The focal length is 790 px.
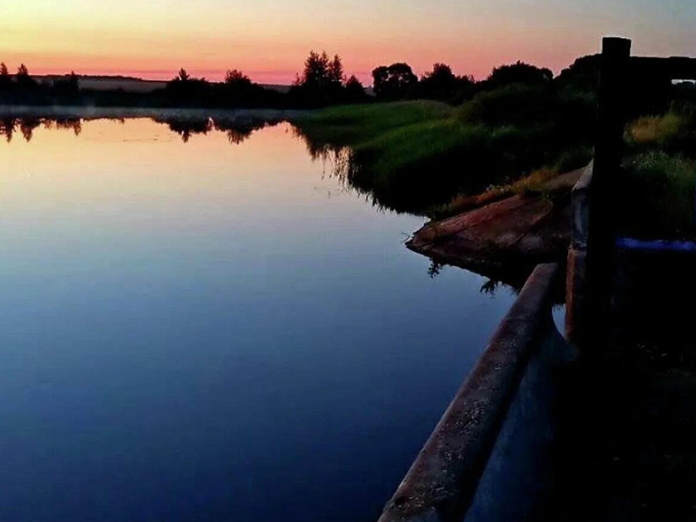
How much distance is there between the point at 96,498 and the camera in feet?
20.6

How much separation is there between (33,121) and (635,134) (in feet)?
197

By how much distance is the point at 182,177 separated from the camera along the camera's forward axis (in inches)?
1125

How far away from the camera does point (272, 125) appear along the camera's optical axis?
228 ft

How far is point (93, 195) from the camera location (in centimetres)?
2377

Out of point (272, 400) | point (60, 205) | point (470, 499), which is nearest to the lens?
point (470, 499)

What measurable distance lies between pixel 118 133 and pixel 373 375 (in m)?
48.1

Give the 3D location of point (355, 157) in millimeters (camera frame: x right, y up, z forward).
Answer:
(347, 4502, 34345)

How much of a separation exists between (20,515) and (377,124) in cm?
4455

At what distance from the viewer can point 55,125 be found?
63064mm

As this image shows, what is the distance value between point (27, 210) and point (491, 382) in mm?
19204

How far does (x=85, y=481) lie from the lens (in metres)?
6.60

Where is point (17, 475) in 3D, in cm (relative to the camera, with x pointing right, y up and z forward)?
(-270, -176, 674)

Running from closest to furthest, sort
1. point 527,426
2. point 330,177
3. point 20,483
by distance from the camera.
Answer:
point 527,426, point 20,483, point 330,177

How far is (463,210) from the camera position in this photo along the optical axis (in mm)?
18517

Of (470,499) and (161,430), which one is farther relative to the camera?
(161,430)

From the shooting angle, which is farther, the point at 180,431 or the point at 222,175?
the point at 222,175

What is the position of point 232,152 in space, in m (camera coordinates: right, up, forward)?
(-5.74, 5.44, 40.15)

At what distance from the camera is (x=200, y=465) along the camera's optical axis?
22.2 feet

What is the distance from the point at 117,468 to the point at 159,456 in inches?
13.8

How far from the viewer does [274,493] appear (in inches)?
249

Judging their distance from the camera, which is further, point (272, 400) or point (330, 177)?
point (330, 177)

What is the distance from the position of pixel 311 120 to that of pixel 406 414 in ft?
211
